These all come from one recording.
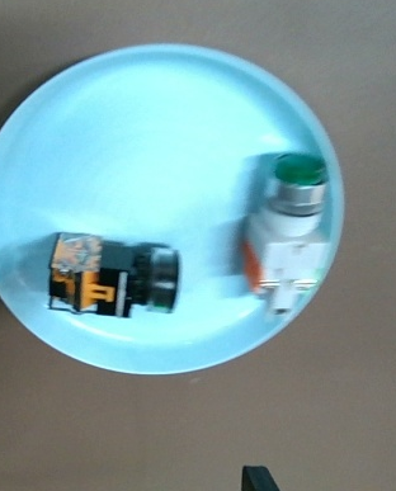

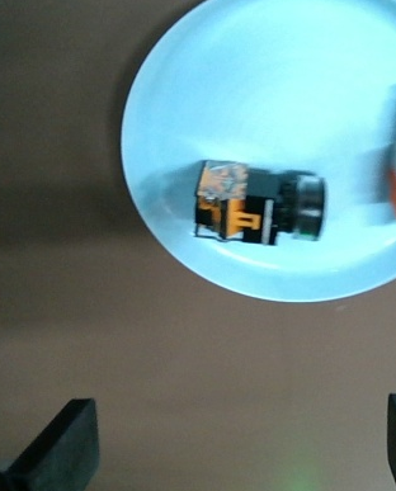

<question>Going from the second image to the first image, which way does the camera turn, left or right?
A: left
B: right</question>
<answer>B: right</answer>
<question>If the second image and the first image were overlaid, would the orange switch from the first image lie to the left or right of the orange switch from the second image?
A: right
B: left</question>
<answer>B: left</answer>
